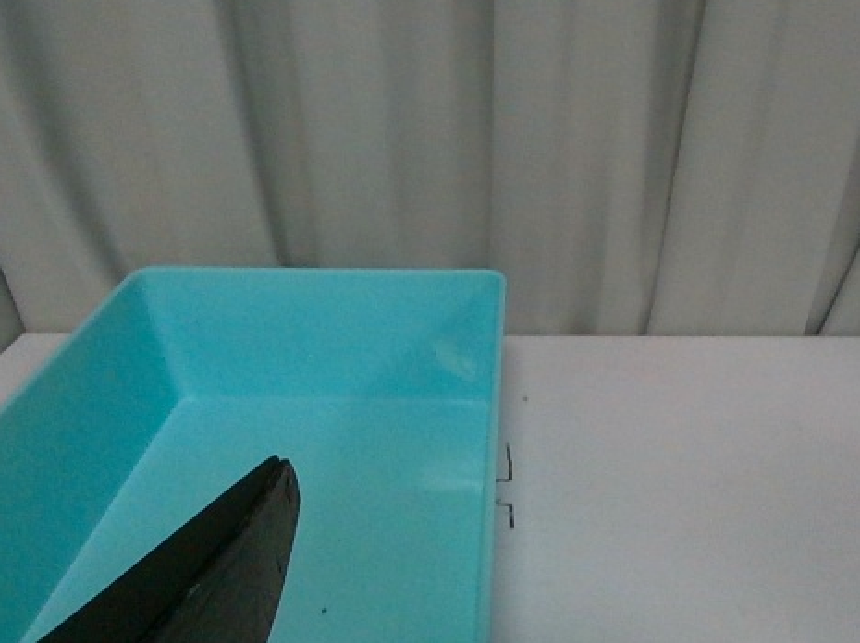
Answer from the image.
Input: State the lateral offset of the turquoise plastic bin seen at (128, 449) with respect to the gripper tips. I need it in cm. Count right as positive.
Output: -24.9
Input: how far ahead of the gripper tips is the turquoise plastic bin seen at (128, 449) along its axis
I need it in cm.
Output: 27.4
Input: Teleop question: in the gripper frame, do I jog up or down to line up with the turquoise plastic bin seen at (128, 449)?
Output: down
